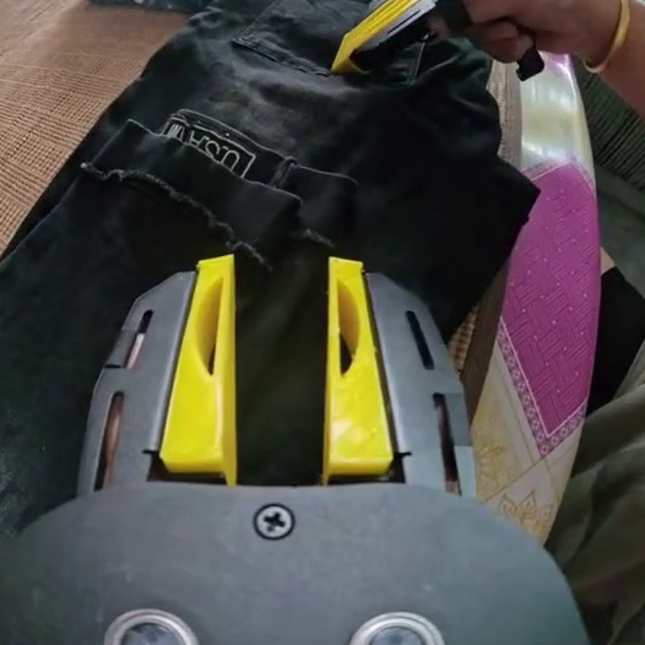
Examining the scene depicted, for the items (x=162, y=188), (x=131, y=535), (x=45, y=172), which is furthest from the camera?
(x=45, y=172)

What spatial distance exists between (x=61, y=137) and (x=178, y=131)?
0.217 metres

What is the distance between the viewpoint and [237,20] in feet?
1.034

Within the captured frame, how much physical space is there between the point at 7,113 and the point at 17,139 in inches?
3.71

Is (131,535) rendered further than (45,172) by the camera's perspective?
No

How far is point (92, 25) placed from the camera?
375 mm

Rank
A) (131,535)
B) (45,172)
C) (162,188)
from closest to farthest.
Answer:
(131,535)
(162,188)
(45,172)

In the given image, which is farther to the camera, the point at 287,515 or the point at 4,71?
the point at 4,71

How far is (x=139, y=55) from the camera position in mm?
344

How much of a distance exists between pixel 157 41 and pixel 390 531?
1.921ft

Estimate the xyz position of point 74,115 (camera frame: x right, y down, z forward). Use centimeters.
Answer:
(-31.7, -25.3, 31.4)

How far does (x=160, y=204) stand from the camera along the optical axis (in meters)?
0.222

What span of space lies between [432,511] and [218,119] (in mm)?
321

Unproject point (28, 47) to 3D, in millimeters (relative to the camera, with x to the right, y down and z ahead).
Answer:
(-568, -509, 364)

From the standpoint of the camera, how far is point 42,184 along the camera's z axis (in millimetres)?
288

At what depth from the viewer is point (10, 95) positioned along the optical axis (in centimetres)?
32.7

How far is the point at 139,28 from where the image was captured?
14.33 inches

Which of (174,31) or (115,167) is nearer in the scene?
(115,167)

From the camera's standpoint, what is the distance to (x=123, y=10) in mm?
384

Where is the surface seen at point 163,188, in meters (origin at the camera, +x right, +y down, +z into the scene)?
(-0.116, -0.095, 0.221)

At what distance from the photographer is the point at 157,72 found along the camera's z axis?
26.9cm

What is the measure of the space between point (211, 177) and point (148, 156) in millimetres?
59

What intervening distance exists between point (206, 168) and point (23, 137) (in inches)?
13.50
